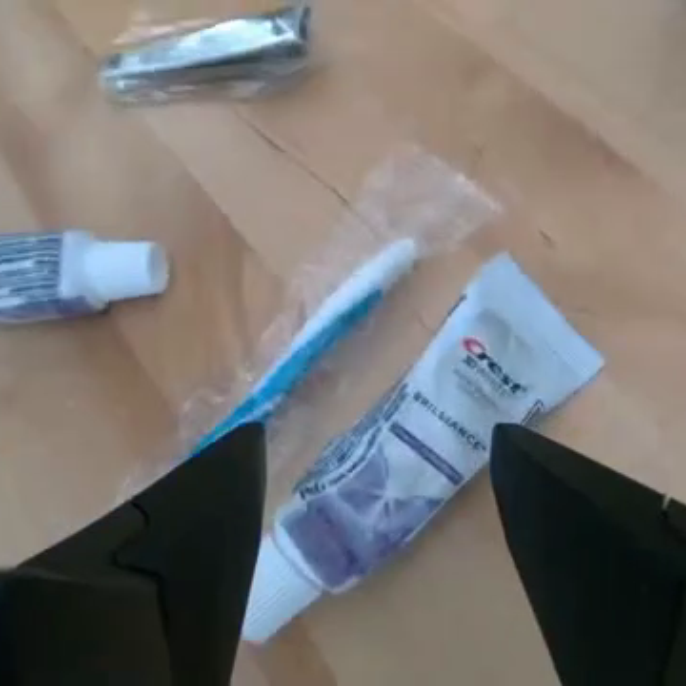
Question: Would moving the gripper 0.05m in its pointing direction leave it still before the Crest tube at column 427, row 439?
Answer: No

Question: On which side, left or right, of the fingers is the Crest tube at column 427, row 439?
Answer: Right

